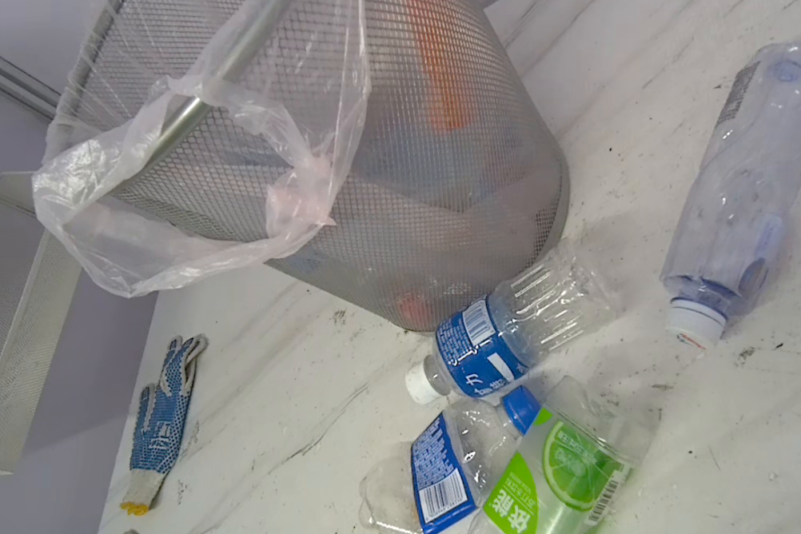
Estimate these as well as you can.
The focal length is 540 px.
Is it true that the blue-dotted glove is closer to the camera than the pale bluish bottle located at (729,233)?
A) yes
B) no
B)
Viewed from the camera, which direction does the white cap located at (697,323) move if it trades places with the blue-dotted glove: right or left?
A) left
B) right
A)
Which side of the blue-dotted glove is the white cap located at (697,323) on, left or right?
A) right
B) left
A)
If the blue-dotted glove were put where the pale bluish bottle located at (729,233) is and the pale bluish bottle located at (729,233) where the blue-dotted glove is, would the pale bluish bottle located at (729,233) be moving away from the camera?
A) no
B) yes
B)
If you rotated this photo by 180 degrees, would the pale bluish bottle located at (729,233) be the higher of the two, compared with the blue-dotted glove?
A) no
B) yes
A)
